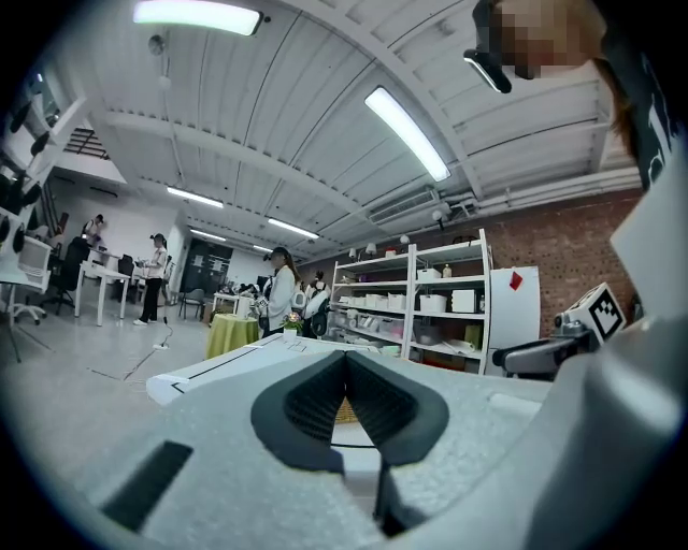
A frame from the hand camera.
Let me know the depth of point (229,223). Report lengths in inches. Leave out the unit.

169.2

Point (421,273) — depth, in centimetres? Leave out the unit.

217.2

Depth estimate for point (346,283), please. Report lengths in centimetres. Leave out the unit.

345.8

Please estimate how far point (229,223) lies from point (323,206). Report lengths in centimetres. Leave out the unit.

326.0

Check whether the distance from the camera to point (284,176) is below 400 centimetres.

Yes.

